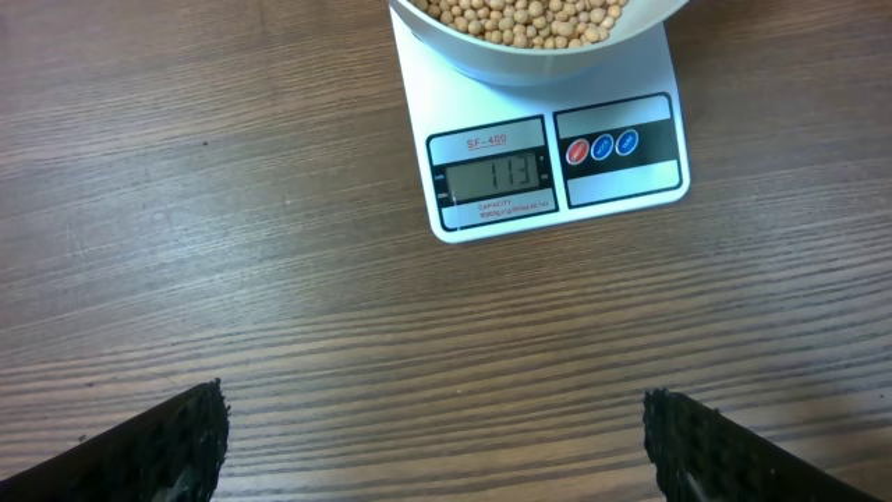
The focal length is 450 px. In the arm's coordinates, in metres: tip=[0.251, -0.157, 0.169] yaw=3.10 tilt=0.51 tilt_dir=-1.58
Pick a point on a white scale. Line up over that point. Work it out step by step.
White scale: at (559, 154)
Going straight down, the gripper lands at: (450, 325)
Gap right in the picture ≈ 0.061 m
Gap up in the picture ≈ 0.099 m
Picture right, in the arm's axes = (cos(yaw), sin(yaw)) = (cos(3.10), sin(3.10)) = (-0.999, 0.042)
Picture up, in the arm's axes = (-sin(yaw), cos(yaw)) = (-0.042, -0.999)
Move = gap right × picture right + gap up × picture up = 0.061 × (-0.999, 0.042) + 0.099 × (-0.042, -0.999) = (-0.065, -0.096) m
Goal = tip + move = (0.251, -0.157) + (-0.065, -0.096) = (0.186, -0.253) m
Length of the move = √((-0.065)² + (-0.096)²) = 0.116 m
Lined up before the move (within 0.02 m)? 0.116 ≥ 0.02, so no
